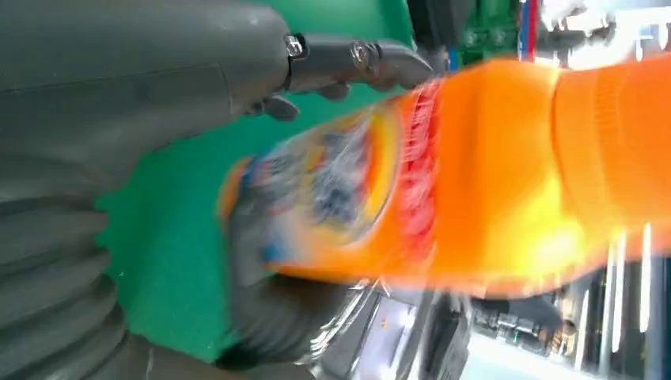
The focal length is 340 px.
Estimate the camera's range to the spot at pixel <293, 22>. 0.442 m
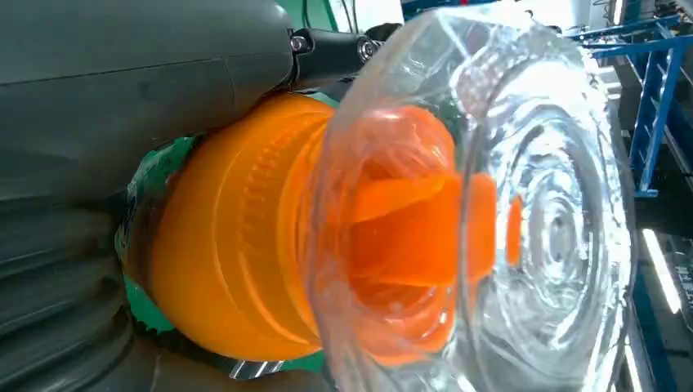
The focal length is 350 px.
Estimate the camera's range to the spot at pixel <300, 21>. 0.640 m
